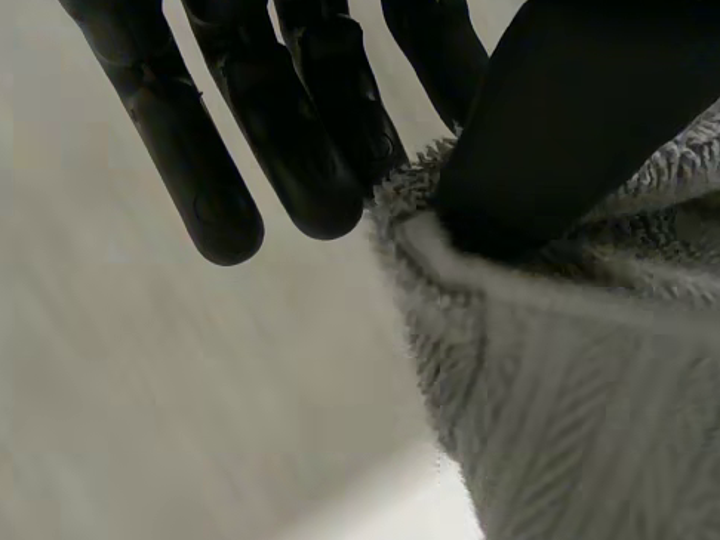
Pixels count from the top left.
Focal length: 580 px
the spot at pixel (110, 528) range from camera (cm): 55.6
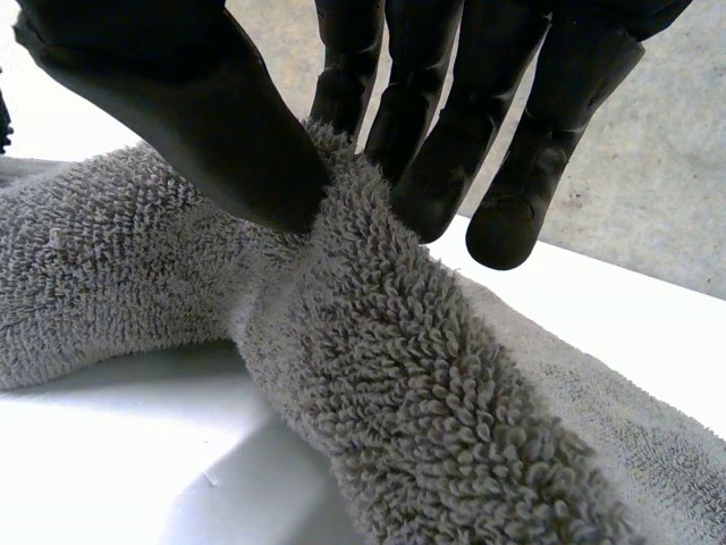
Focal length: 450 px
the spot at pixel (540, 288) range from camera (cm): 51.8
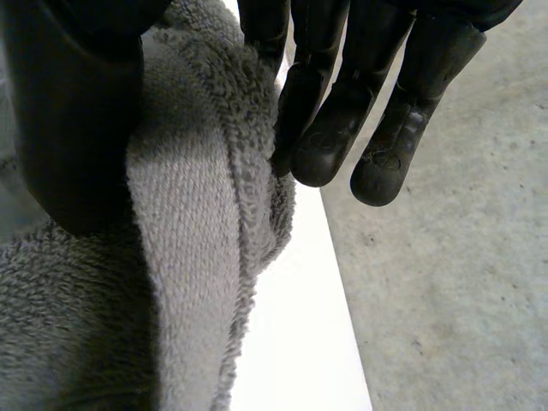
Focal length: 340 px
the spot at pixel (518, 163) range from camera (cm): 57.5
